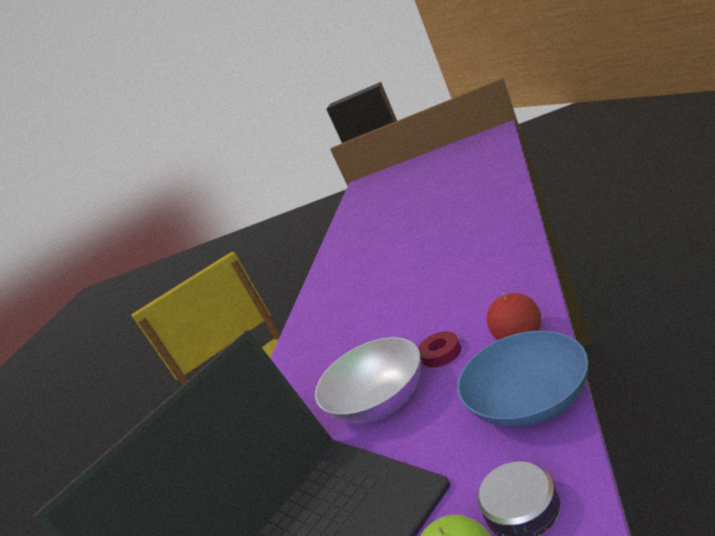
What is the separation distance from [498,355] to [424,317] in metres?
0.26

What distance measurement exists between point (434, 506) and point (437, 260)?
0.66 metres

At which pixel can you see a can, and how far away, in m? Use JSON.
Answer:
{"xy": [518, 500], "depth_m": 0.652}

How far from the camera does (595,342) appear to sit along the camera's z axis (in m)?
2.30

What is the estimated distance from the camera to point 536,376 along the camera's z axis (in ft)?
2.81

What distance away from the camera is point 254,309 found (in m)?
2.33

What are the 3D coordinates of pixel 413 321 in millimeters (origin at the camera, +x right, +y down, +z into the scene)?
(104, 99, 1137)

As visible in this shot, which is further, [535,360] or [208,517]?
[535,360]

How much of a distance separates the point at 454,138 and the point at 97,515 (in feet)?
5.23

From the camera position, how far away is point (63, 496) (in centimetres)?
71.0

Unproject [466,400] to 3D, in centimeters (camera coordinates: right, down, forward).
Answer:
(14.8, 17.9, 82.7)

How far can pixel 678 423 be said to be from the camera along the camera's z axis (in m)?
1.83

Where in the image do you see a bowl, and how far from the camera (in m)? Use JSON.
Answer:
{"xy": [524, 378], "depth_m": 0.863}

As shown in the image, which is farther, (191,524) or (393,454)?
(393,454)

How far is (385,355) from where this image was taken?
1016 millimetres

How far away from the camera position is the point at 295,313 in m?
1.39

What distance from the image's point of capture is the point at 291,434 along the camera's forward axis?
0.88m

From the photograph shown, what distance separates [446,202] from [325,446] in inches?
33.37

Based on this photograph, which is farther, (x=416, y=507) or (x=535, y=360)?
(x=535, y=360)
